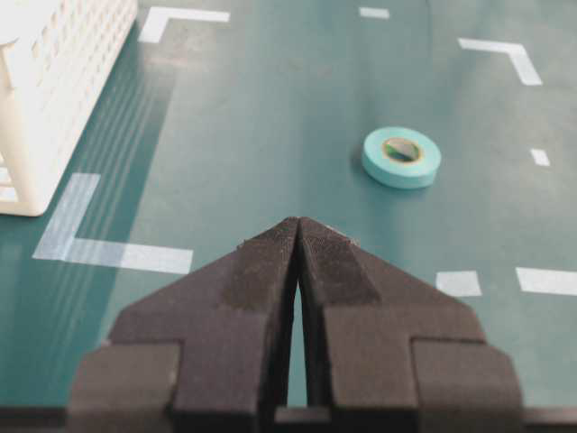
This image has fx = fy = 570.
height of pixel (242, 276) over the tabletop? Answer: 20 centimeters
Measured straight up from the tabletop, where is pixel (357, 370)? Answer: 21 centimeters
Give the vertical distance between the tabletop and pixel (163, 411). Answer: 21 centimeters
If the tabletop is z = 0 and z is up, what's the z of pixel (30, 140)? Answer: 6 centimeters
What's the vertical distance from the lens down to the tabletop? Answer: 26 centimeters
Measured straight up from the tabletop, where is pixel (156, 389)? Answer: 21 centimeters
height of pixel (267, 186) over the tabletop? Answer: 0 centimeters
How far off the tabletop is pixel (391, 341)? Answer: 21 centimeters
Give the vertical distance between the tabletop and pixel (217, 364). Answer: 21 centimeters
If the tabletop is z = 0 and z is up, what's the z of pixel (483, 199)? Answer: 0 centimeters
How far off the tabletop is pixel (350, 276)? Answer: 20 centimeters
